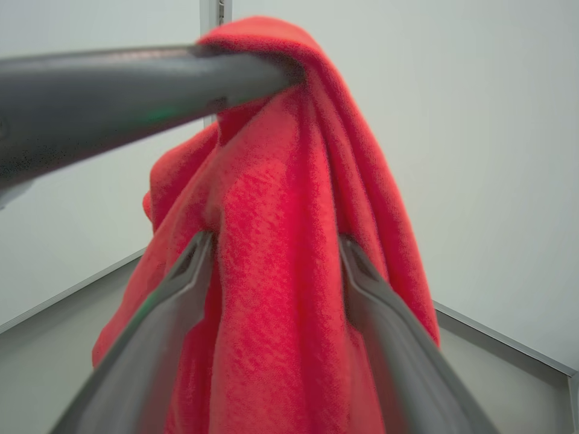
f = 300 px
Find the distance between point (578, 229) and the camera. It's 51.0 cm away.
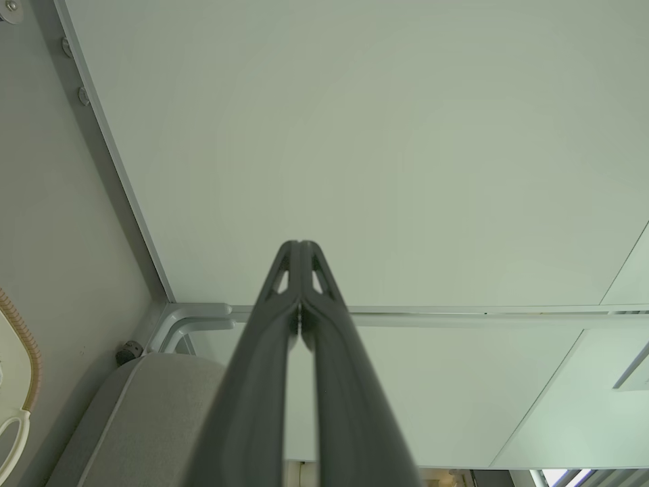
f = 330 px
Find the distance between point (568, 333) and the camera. It's 93.2 cm away.
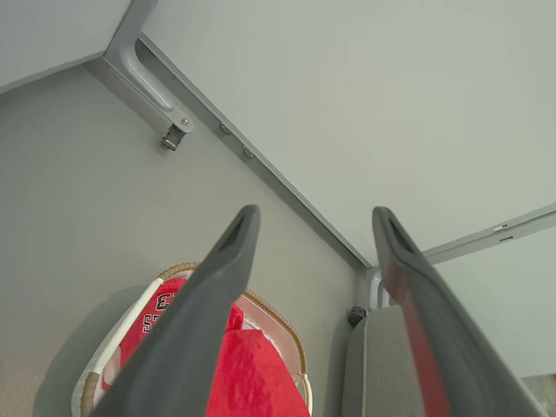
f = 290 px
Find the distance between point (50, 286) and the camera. It's 42.3 cm away.
